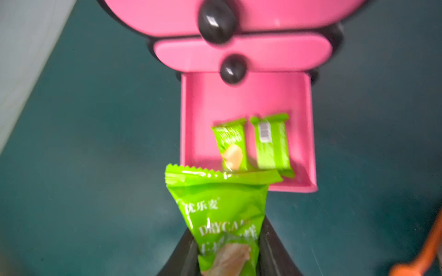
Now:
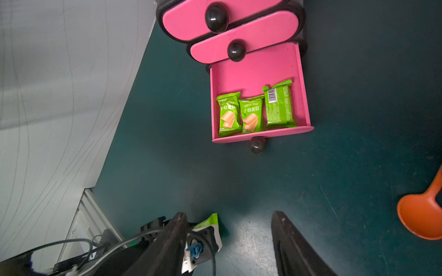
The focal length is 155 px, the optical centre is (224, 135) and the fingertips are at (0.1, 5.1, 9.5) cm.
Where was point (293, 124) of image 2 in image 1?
[290, 172]
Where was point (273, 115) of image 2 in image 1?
[265, 158]
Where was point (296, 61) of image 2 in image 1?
[305, 96]
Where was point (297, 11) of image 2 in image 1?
[333, 41]
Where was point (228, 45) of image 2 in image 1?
[223, 58]
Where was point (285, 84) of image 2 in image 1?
[280, 119]
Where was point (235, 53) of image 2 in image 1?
[232, 74]
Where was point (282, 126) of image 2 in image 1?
[277, 171]
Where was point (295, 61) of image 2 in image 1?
[302, 94]
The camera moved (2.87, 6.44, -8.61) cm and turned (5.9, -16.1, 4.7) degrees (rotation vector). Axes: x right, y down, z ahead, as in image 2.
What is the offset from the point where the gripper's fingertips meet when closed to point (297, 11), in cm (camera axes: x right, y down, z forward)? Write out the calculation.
Match in image 1: (333, 41)
Lens distortion: small
Corrected for the turn = (333, 41) rotated by (-5.9, 16.1, -4.7) degrees = (394, 27)
Parallax in x = 394 - 297 = 97 px
Pixels from centre = 394 - 224 = 170 px
Depth = (focal length * move right - pixels from centre * move ahead) / parallax = (155 * 2.87 - 170 * (-8.61)) / 97 = (444.85 - (-1463.7)) / 97 = 1908.55 / 97 = 19.7 cm
Right of the camera ~ 9.2 cm
Down from the camera ~ -14.7 cm
From the fingertips = (right, down, depth) - fingertips = (9.2, -14.7, 19.7) - (0.1, 5.1, 9.5) = (9.1, -19.8, 10.2) cm
Would closing now pinch that exact spot? no
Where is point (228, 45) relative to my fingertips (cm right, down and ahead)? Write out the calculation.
Match in image 1: (223, 58)
Lens distortion: small
Corrected for the turn = (223, 58) rotated by (-5.9, 16.1, -4.7) degrees = (261, 74)
Parallax in x = 261 - 228 = 33 px
Pixels from centre = 261 - 224 = 37 px
Depth = (focal length * move right - pixels from centre * move ahead) / parallax = (155 * 2.87 - 37 * (-8.61)) / 33 = (444.85 - (-318.57)) / 33 = 763.42 / 33 = 23.1 cm
Right of the camera ~ 0.6 cm
Down from the camera ~ -12.4 cm
From the fingertips = (right, down, depth) - fingertips = (0.6, -12.4, 23.1) - (0.1, 5.1, 9.5) = (0.5, -17.5, 13.6) cm
Would closing now pinch that exact spot? no
